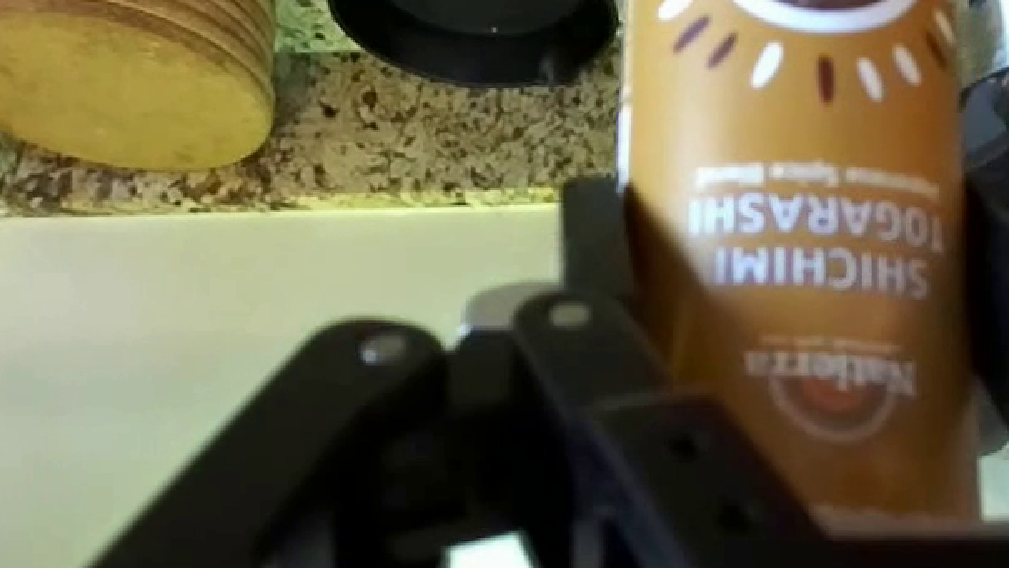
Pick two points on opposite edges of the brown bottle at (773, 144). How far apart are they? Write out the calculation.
True span ≈ 4.3 cm
Edge pixels: (622, 151), (958, 136)
Span in pixels = √((958 - 622)² + (151 - 136)²) = 336 px
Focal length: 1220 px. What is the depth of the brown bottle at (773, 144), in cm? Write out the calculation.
Depth = focal length · true span / span in pixels = 1220 · 4.3 / 336 = 15.6 cm
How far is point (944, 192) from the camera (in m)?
0.155
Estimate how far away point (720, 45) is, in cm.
15.4
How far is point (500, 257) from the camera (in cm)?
70.8
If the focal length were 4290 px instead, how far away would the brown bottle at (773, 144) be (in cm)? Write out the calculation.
Depth = focal length · true span / span in pixels = 4290 · 4.3 / 336 = 54.9 cm
